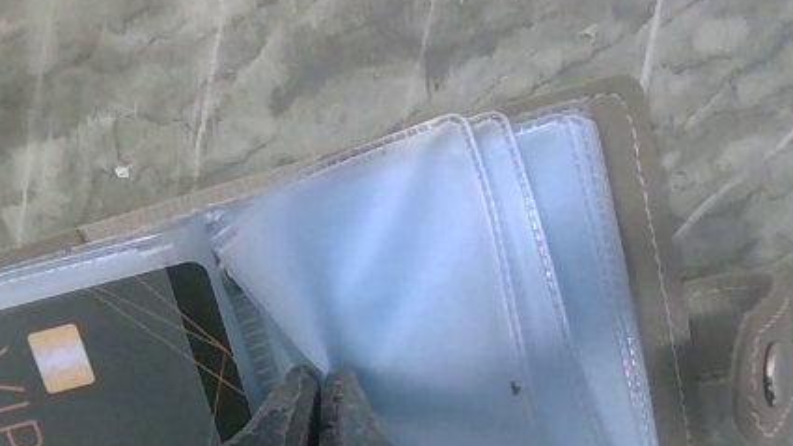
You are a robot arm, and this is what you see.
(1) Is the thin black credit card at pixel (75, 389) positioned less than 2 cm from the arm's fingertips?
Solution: No
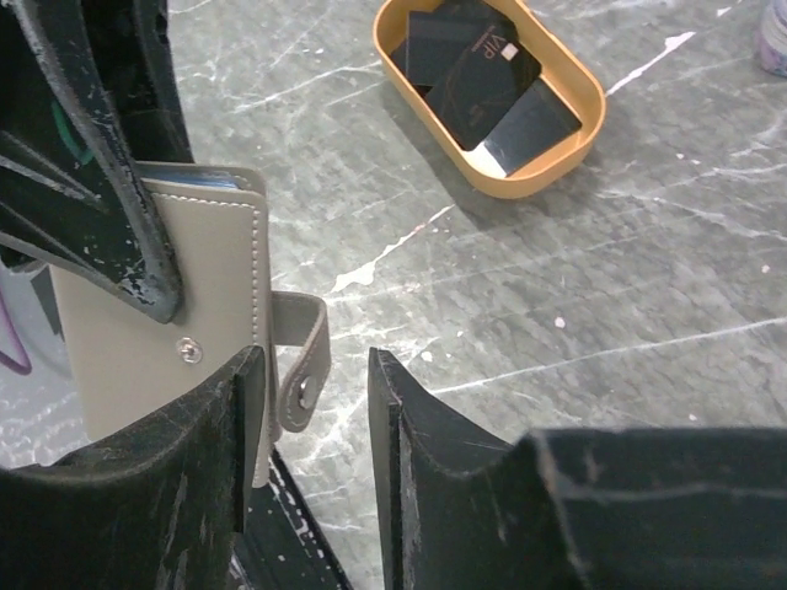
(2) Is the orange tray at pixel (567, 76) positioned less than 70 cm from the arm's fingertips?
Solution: Yes
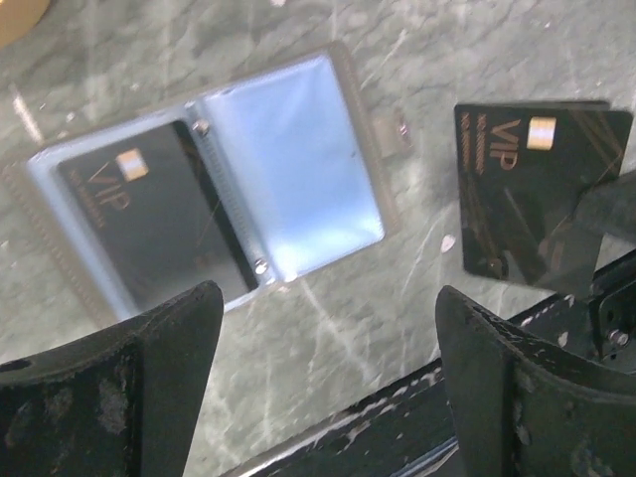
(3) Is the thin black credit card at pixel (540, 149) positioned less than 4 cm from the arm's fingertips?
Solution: No
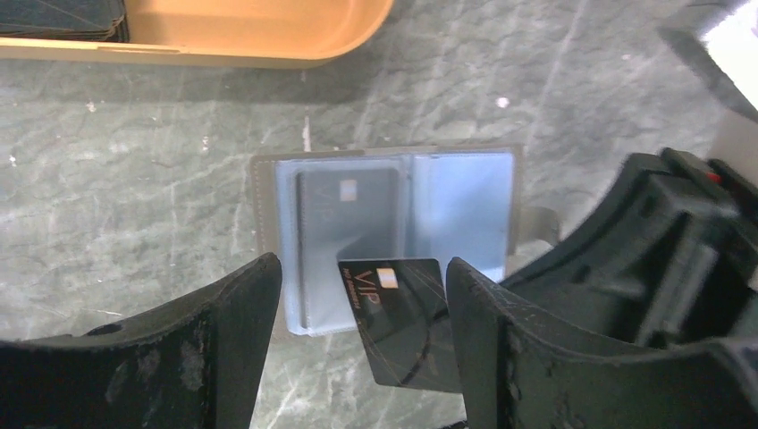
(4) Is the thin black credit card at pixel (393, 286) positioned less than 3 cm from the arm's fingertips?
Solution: No
